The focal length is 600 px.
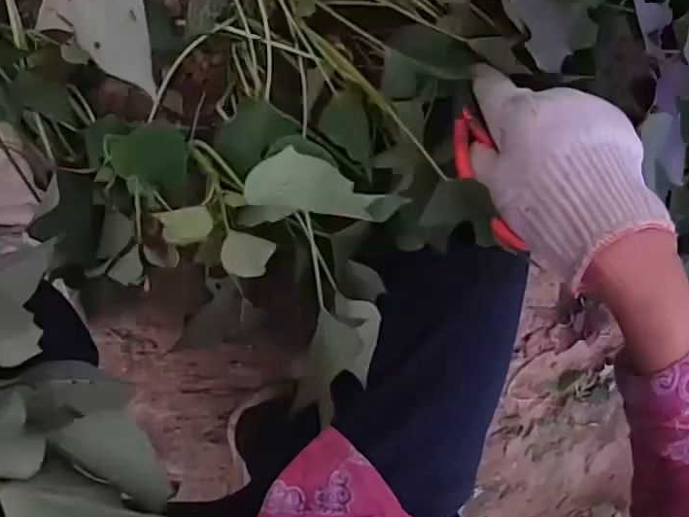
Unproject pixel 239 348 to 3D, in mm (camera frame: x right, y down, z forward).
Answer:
(-105, 93, 604)

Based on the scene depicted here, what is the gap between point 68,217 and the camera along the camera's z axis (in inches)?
14.17

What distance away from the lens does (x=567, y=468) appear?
977 mm

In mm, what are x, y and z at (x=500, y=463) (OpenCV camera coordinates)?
(265, 324, 901)

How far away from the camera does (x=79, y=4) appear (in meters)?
0.239

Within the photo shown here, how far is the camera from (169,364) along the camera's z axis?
59.9cm

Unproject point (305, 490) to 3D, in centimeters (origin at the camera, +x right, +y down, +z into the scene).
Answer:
(-1.9, 15.8, 38.9)

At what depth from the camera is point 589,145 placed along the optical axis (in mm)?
272

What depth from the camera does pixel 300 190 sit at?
9.67 inches

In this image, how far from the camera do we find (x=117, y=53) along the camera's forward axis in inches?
9.97

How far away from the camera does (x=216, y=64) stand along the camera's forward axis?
0.388m

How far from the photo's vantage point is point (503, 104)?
0.299 m
